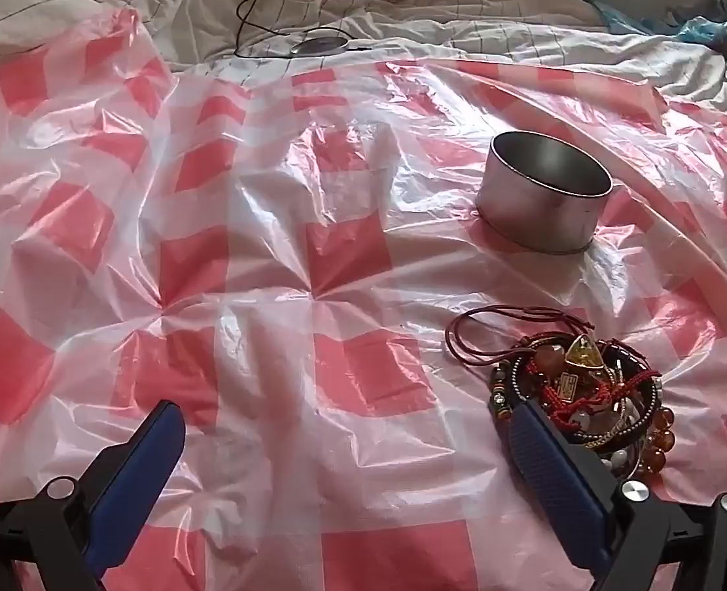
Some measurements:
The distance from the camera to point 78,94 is 25.9 centimetres.
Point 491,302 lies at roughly 23.3 centimetres from the camera.
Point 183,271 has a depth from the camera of 25.9 centimetres.
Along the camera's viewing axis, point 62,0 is 25.1 centimetres out.
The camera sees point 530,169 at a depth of 30.6 centimetres.
